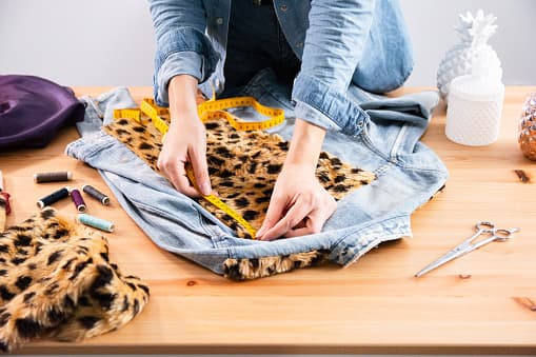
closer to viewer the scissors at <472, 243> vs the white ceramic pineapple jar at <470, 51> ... the scissors
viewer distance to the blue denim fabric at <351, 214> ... 189 cm
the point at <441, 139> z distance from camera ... 215 cm
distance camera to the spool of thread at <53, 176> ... 202 cm
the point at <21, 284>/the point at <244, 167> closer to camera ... the point at <21, 284>
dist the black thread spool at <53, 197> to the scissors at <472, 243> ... 68 cm
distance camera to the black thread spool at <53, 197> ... 196 cm
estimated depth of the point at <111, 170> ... 202 cm
